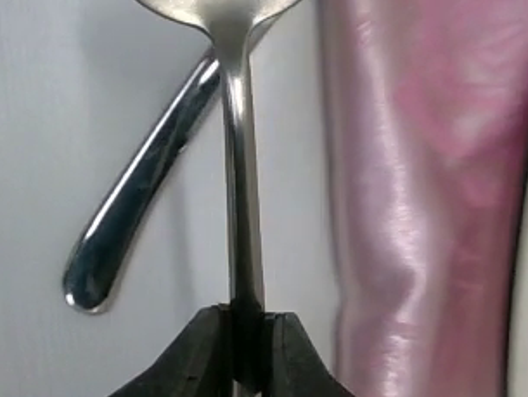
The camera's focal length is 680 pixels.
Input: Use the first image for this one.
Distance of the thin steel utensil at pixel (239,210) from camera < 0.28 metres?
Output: Yes
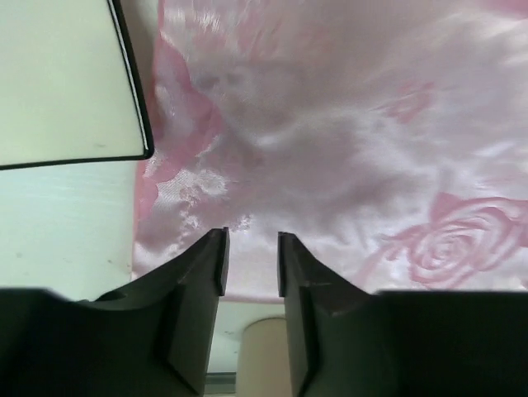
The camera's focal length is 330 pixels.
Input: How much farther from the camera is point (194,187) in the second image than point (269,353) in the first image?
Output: 0.046 metres
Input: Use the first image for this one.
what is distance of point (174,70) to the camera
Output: 0.226 metres
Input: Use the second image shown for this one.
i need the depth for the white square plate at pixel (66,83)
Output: 0.137 metres
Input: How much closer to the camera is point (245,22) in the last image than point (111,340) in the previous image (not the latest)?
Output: 0.105 metres
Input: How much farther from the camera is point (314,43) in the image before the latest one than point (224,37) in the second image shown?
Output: 0.101 metres
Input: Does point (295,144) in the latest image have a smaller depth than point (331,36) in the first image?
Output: Yes
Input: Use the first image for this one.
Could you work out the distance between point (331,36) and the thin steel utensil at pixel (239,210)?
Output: 0.104 metres
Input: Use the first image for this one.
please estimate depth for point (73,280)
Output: 0.228 metres
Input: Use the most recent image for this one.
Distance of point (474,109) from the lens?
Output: 0.164 metres
